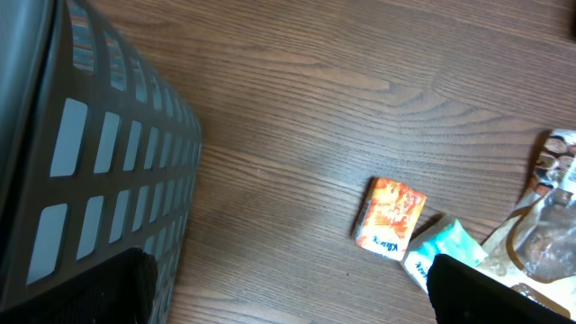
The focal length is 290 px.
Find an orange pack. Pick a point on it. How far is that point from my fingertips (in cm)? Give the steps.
Where the fingertips would meet: at (286, 266), depth ≈ 9.5 cm
Orange pack: at (391, 211), depth ≈ 30.4 cm
Forward = object depth − fingertip depth = 30.4 − 9.5 = 20.9 cm
Right of the fingertips ≈ 10.6 cm
Down from the fingertips ≈ 1.7 cm
Total distance = √(forward² + right² + down²) = √(20.9² + 10.6² + 1.7²) = 23.5 cm
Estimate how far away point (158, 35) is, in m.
0.338
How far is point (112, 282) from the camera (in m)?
0.078
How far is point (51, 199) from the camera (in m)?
0.093
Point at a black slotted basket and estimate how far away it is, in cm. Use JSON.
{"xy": [101, 158], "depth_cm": 11.8}
